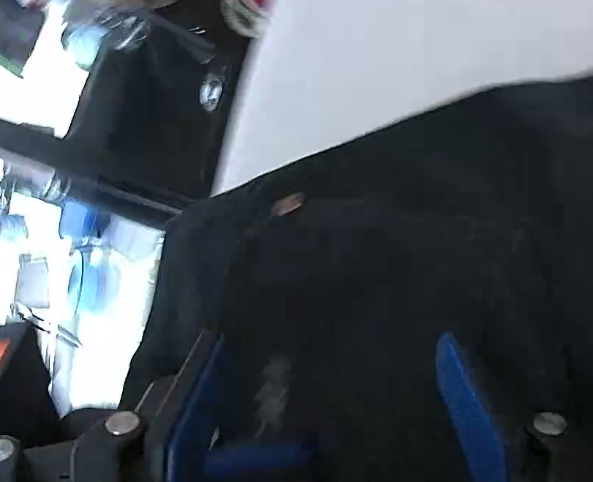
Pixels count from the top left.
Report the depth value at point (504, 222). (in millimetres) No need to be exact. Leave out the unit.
157
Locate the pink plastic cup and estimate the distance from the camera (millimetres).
not in the image
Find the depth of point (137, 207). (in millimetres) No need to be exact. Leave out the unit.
1266
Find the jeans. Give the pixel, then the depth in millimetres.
(585, 224), 138 millimeters
